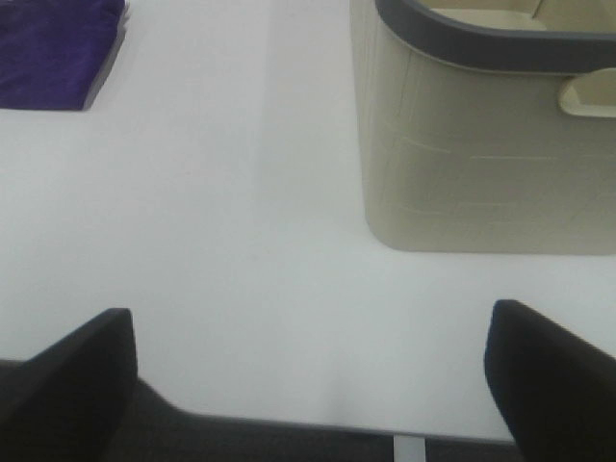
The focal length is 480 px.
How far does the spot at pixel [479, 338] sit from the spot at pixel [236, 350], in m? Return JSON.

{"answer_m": 0.172}

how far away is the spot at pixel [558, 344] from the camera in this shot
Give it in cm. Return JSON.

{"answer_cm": 9.4}

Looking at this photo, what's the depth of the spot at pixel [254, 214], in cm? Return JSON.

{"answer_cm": 39.5}

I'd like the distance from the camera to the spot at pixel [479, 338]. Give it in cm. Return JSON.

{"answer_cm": 34.4}

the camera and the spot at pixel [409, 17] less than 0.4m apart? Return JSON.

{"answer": true}

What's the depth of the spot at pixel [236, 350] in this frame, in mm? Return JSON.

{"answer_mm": 335}

